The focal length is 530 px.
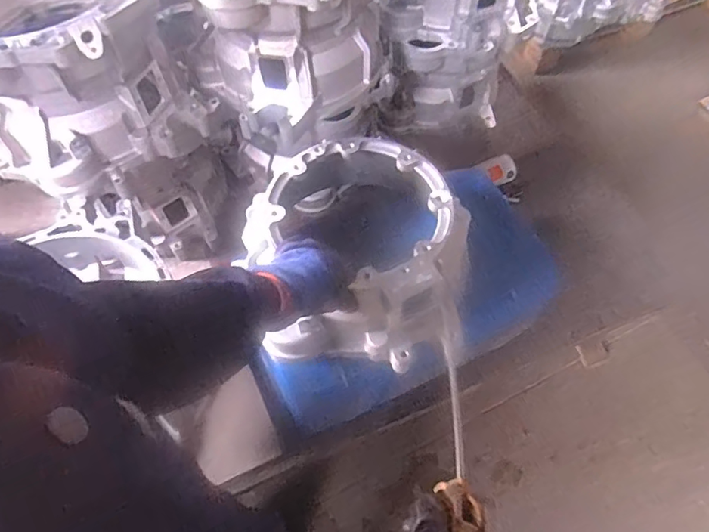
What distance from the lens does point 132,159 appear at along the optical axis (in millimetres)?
843

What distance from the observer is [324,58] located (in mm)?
847

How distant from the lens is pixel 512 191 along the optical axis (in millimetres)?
1151

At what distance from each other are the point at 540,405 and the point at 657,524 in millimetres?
360

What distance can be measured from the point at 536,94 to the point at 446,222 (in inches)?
62.93

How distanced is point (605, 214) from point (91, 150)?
0.984 m

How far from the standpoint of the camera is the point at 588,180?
3.754 ft

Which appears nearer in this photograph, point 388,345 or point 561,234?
point 388,345

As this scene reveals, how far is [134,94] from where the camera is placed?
0.785 meters

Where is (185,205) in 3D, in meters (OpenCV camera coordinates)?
(-0.325, -0.117, 1.015)

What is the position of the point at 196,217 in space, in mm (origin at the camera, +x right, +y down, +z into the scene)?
(-312, -96, 1045)

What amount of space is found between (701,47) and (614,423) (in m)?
1.396

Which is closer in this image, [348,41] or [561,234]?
[348,41]

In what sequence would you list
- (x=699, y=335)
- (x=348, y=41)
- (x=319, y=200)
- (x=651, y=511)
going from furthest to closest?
(x=699, y=335), (x=651, y=511), (x=319, y=200), (x=348, y=41)

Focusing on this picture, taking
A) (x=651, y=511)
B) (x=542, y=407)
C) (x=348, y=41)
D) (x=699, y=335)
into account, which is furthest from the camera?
(x=699, y=335)

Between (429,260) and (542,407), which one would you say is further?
(542,407)

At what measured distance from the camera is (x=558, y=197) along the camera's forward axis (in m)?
1.139

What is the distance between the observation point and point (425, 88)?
114.0 cm

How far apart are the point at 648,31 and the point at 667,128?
390 millimetres

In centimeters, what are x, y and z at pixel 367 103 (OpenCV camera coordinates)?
(2.3, -28.8, 93.3)

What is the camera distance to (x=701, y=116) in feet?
5.955

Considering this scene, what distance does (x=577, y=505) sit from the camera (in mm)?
1223

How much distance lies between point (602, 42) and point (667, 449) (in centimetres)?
148.6
